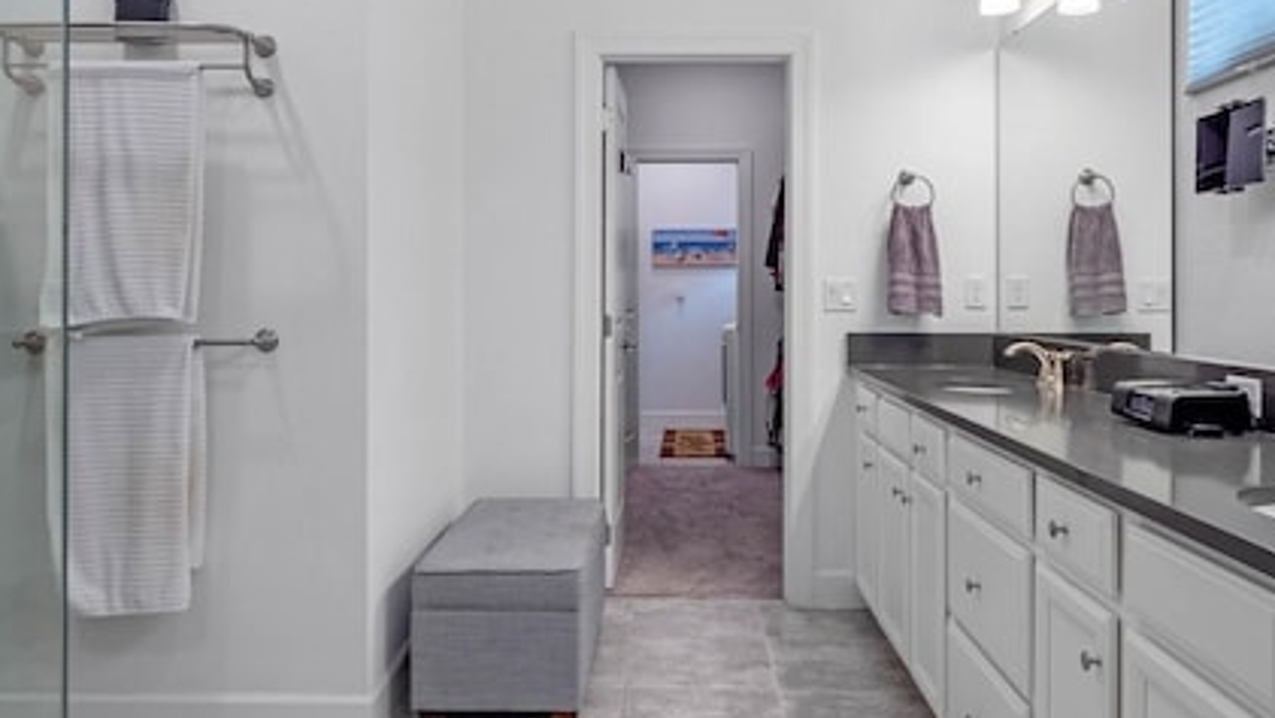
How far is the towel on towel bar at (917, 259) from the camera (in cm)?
320.1
